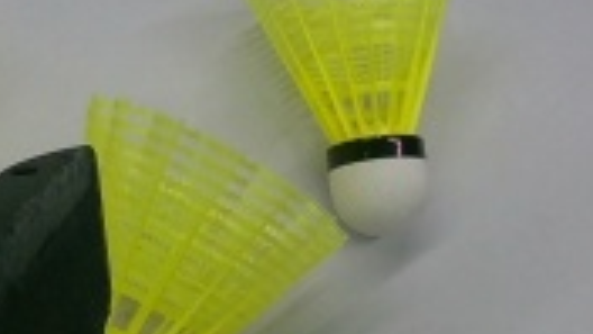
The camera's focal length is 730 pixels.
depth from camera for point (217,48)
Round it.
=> Approx. 22 cm
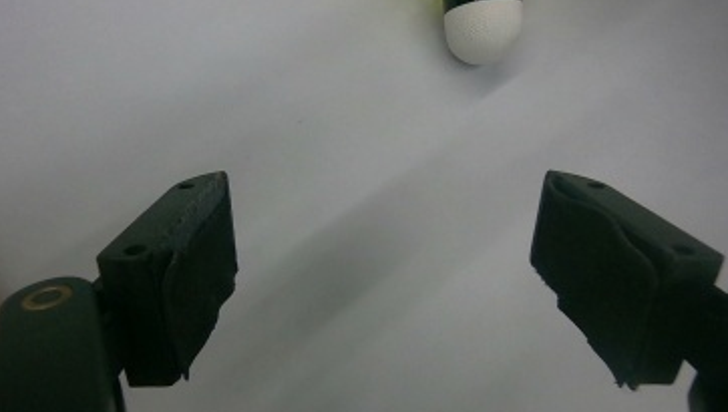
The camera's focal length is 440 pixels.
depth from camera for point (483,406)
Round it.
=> Approx. 14 cm
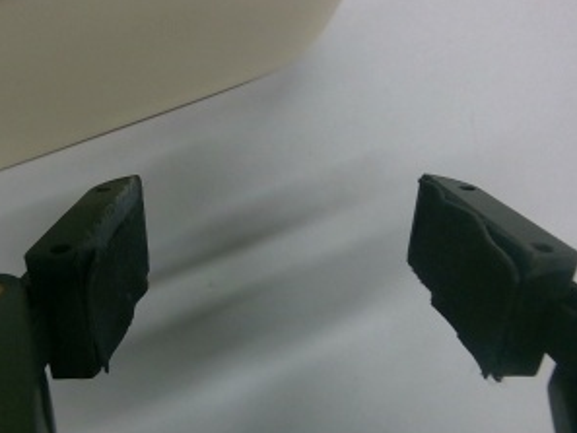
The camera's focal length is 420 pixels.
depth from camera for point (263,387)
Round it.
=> Approx. 13 cm
